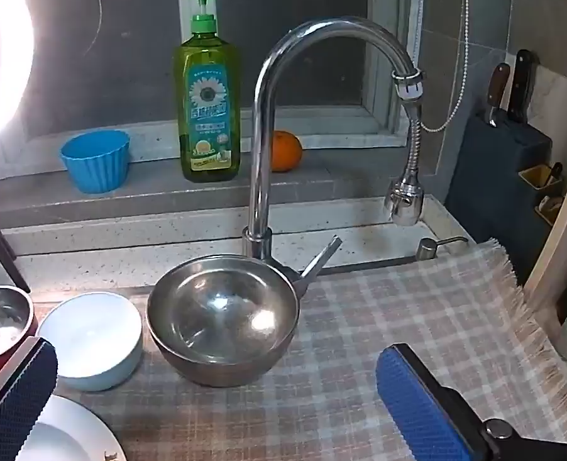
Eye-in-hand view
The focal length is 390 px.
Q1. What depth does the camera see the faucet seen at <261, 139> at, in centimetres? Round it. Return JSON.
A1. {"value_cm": 38}

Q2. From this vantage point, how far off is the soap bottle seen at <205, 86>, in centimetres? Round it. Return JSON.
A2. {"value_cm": 49}

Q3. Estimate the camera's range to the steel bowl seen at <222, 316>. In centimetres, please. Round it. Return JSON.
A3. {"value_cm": 40}

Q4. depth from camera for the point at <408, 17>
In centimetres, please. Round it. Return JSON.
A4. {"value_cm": 60}

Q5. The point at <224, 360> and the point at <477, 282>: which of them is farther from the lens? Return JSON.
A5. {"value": "point at <477, 282>"}

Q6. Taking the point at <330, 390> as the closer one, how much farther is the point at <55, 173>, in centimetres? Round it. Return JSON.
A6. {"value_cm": 22}

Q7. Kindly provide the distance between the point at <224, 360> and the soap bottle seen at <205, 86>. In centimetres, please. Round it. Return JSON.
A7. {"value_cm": 35}

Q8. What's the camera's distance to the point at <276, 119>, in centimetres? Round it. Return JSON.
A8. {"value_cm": 69}

